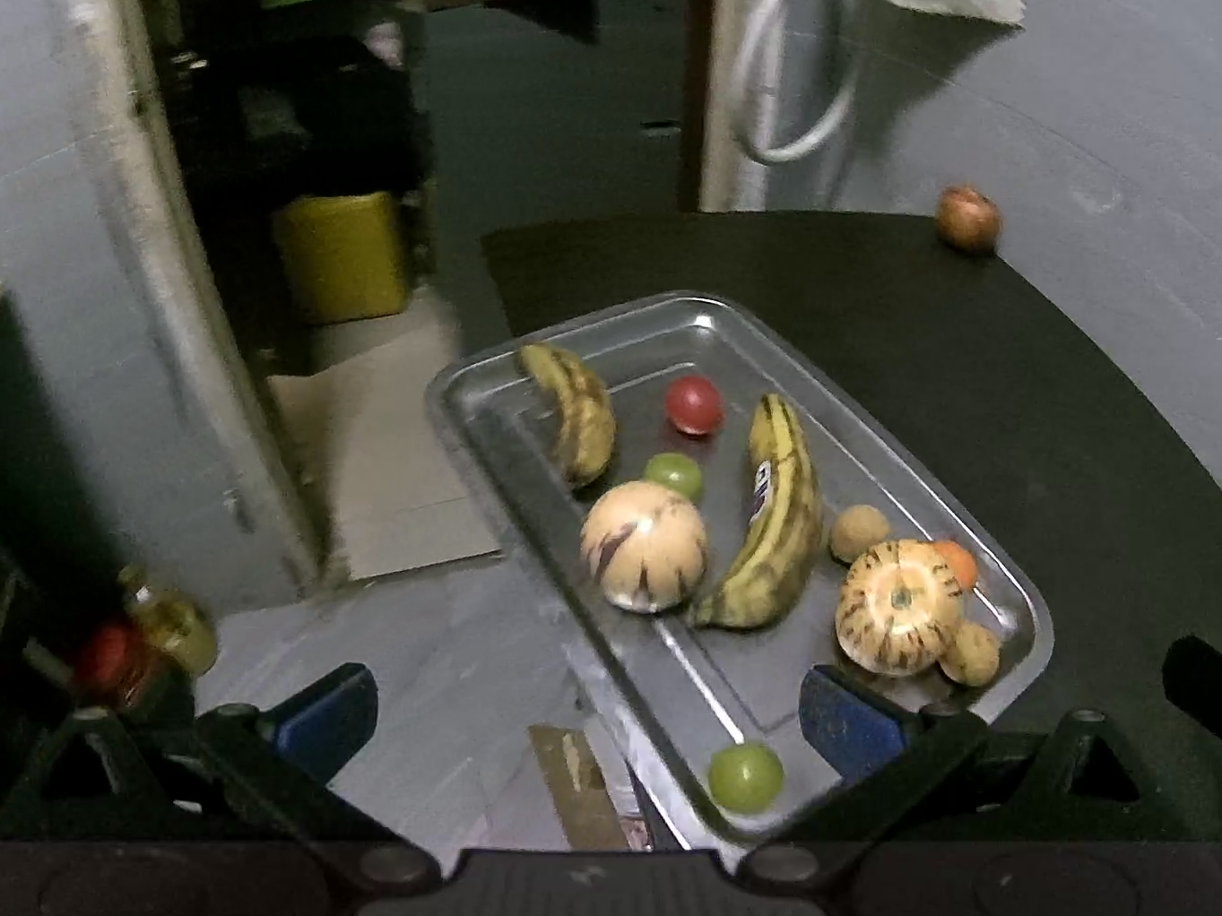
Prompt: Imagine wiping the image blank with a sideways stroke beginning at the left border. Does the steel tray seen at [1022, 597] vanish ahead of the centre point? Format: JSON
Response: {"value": "no"}

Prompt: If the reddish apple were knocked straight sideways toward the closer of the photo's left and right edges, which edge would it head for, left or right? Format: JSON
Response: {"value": "right"}

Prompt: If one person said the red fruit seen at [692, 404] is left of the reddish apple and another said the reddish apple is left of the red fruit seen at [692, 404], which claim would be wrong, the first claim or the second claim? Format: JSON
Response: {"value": "the second claim"}

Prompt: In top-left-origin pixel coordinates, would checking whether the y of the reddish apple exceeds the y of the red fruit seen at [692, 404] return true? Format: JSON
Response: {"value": "no"}

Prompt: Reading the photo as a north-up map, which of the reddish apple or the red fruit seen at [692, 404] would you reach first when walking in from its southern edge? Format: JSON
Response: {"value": "the red fruit"}

